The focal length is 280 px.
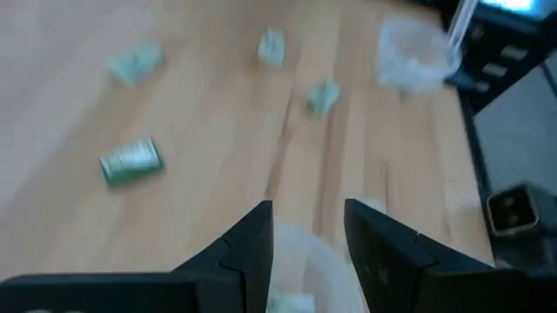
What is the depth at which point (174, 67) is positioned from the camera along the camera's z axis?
31.6 centimetres

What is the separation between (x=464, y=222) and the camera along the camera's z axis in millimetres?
291

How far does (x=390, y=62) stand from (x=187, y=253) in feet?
1.030

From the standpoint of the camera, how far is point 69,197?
0.221 metres

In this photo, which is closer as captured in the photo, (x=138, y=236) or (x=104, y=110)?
(x=138, y=236)

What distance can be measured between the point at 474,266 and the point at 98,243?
0.775 feet

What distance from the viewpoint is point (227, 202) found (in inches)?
9.73

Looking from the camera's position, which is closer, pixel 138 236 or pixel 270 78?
pixel 138 236

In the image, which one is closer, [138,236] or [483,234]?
[138,236]

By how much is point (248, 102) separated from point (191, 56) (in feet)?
0.305

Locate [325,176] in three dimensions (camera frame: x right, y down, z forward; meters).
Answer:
(0.045, 0.017, 0.283)

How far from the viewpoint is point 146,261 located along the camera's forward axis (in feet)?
0.688

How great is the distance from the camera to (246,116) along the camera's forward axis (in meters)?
0.301

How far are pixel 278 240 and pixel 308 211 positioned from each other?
0.129 feet

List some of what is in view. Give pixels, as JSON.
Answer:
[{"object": "pale packet", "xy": [291, 302]}]

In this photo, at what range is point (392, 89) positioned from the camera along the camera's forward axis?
0.379m

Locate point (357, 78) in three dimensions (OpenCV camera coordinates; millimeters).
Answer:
(102, -108, 375)

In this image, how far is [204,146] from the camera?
27.1 centimetres
